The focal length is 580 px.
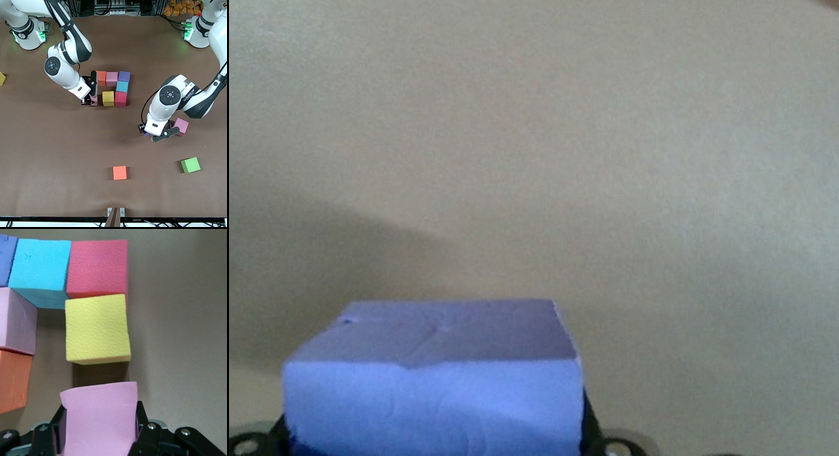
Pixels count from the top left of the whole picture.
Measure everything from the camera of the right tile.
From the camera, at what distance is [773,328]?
0.859 ft

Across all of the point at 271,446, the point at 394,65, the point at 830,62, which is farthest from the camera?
the point at 830,62

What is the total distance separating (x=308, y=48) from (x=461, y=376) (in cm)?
15.9

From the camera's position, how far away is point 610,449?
11.9 cm

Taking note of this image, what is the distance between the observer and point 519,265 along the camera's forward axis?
0.792 feet

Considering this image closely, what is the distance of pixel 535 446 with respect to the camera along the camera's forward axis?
0.380ft

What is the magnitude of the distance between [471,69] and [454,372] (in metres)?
0.144

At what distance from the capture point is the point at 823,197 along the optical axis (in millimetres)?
254

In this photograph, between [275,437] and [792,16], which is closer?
[275,437]

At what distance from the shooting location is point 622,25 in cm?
23.0

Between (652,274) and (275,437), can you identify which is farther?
(652,274)

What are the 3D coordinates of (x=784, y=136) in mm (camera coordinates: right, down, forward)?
(103, -38, 247)

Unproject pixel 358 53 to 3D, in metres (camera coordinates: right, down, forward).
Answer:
(-0.068, -0.068, 0.218)

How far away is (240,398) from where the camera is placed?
0.235 m

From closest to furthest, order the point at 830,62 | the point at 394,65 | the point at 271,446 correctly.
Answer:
the point at 271,446 < the point at 394,65 < the point at 830,62

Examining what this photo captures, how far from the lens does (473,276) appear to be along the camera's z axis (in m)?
0.240

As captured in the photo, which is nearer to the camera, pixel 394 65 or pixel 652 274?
pixel 394 65

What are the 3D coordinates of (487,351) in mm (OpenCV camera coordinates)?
(-10, 25, 119)

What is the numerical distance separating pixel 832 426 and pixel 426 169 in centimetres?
21.2

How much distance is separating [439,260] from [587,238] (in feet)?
0.202

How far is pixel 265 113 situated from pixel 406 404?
0.503 feet

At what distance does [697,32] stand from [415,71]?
11.4cm

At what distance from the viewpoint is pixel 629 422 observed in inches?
10.26
